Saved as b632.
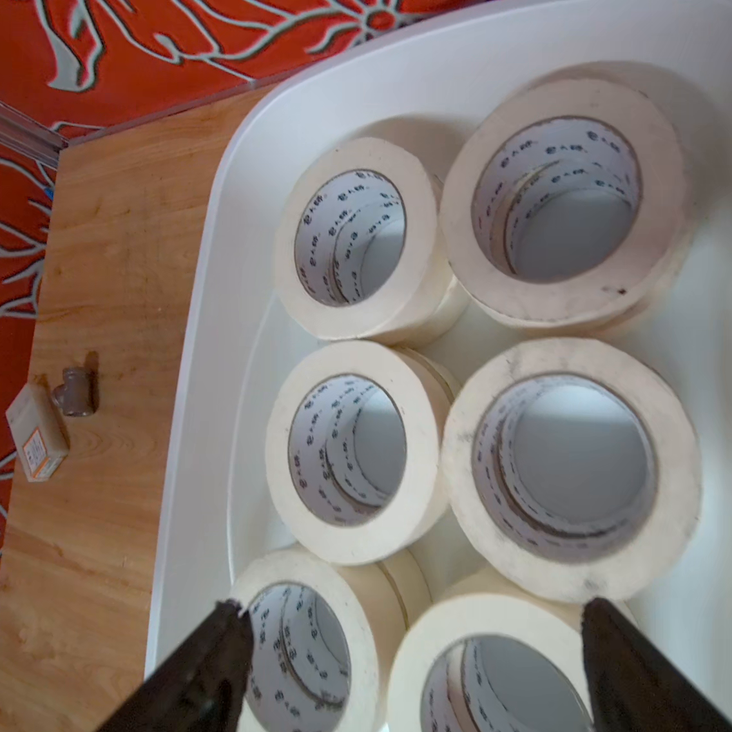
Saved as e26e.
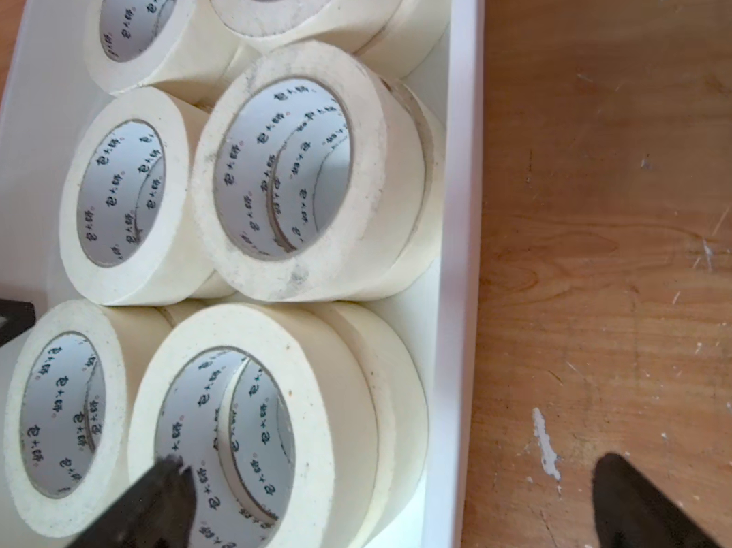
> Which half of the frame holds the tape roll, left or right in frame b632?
Right.
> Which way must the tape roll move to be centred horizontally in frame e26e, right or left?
Right.
